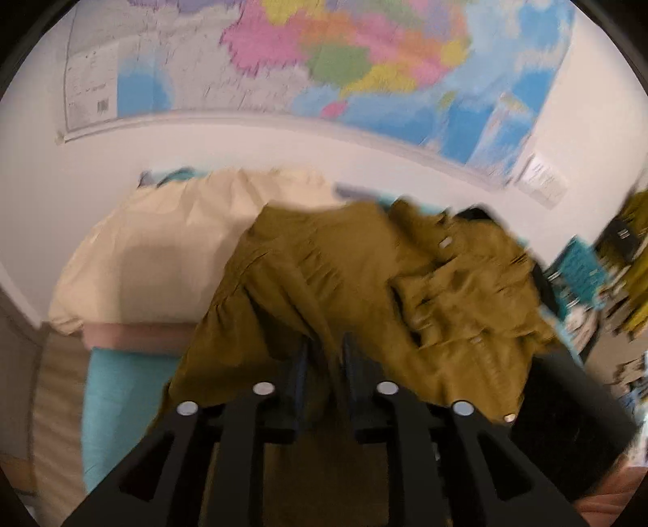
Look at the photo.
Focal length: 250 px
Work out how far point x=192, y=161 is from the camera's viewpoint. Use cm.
35.7
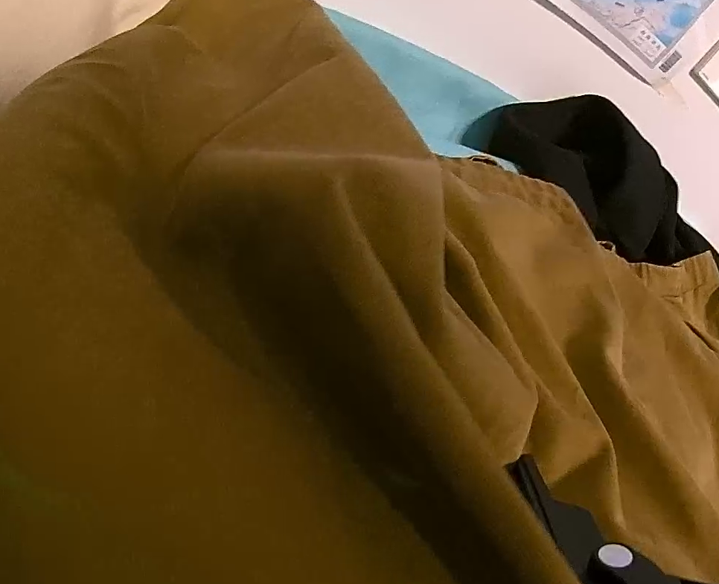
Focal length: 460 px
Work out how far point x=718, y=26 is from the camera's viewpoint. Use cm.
30.6
